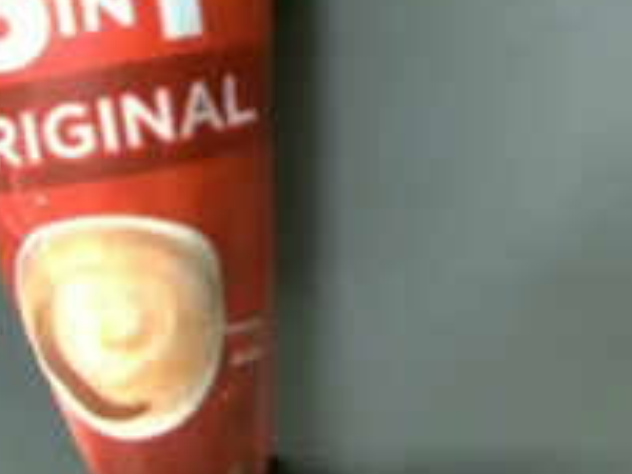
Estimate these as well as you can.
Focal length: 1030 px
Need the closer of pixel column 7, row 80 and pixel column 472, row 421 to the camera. Pixel column 7, row 80
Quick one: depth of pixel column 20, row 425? 3.8 inches
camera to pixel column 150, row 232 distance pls 2.7 inches
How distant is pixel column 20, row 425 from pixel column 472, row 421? 1.6 inches
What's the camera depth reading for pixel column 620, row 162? 3.4 inches
